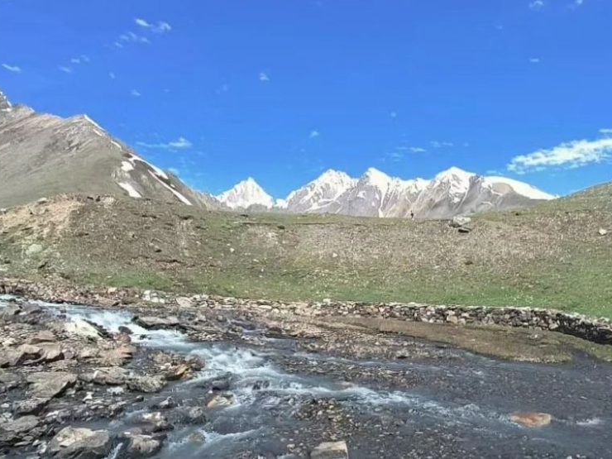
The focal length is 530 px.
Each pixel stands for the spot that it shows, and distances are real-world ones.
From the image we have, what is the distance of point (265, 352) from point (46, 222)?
3654 cm

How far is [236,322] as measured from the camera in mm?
36723

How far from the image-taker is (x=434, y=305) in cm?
4096

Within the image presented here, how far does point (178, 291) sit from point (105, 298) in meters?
6.30

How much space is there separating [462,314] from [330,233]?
2400cm

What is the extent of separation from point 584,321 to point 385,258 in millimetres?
23898

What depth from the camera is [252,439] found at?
16.9 meters

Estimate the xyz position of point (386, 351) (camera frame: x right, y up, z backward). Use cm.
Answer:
(447, -676, -2977)

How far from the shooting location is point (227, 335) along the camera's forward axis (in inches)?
1303

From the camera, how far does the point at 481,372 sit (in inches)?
1027

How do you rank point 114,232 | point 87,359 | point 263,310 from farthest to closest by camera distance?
point 114,232 → point 263,310 → point 87,359

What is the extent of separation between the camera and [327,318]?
40.2 m

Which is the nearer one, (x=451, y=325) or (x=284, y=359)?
(x=284, y=359)

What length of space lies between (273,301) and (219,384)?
22.2 meters

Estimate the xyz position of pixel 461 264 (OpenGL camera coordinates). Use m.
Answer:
(15.16, -3.40, -52.57)

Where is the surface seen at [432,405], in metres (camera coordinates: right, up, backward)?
(4.87, -6.80, -20.73)

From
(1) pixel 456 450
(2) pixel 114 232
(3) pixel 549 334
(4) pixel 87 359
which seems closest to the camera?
(1) pixel 456 450

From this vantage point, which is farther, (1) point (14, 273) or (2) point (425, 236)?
(2) point (425, 236)

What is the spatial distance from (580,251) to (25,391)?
49467 millimetres

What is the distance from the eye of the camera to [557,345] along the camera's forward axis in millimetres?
31869

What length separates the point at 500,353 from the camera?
3013 cm

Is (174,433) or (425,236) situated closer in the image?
(174,433)

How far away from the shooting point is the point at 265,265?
5393 cm
